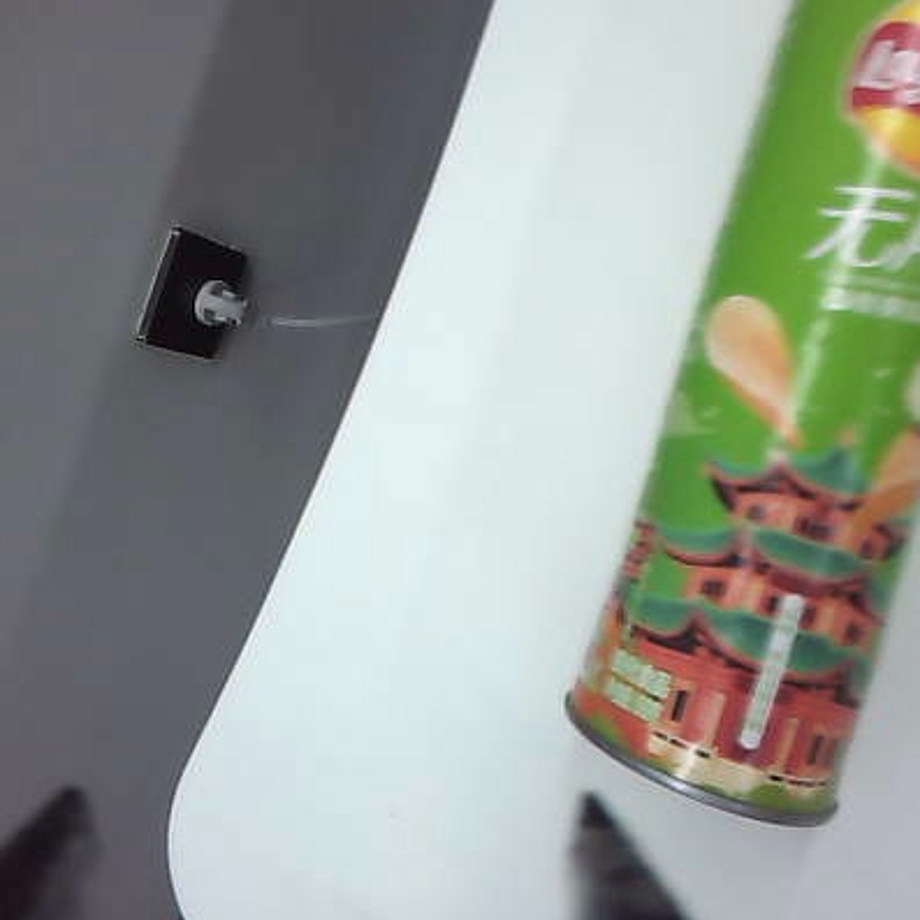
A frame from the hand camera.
- Could you tell me how far to the left or right the green label near (x=863, y=242) is from the fingers (cm)? Positive means right.
= 10.4
- Along the tool's pointing axis, how far past the tip is the green label near (x=863, y=242) (cm)?
= 15.9
